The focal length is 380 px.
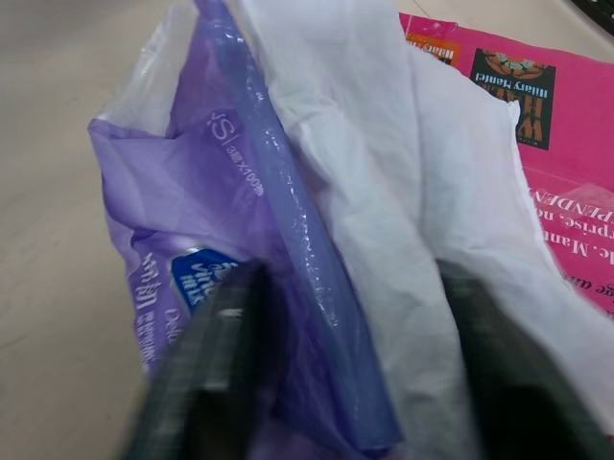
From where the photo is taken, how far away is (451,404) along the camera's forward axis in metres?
0.067

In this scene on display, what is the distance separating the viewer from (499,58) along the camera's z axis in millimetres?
161

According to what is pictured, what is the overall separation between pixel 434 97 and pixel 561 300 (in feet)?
0.225

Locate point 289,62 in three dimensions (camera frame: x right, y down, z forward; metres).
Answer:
(-0.003, -0.042, 0.093)

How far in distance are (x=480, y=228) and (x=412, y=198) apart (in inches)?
0.78

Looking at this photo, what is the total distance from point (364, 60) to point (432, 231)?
52 millimetres

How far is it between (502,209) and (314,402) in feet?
0.246

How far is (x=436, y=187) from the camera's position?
105 millimetres

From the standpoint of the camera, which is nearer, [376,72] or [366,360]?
[366,360]

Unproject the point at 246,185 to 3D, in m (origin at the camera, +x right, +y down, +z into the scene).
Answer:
(-0.016, -0.013, 0.108)

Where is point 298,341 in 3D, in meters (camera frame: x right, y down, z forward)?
(-0.001, 0.026, 0.089)

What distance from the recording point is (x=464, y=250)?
9.4cm

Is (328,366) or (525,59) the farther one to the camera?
(525,59)

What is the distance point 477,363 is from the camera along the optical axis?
66 millimetres

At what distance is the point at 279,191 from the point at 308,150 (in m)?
0.011

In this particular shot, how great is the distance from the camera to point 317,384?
3.25 inches

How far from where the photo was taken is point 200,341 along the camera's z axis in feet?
0.225

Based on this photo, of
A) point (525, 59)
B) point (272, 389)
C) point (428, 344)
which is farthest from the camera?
point (525, 59)

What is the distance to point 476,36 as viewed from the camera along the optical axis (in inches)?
6.55

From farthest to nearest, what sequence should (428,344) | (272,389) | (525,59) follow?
(525,59) > (272,389) > (428,344)

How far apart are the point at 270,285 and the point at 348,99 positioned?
0.055 metres

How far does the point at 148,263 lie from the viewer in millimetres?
110

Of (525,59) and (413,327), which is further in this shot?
(525,59)
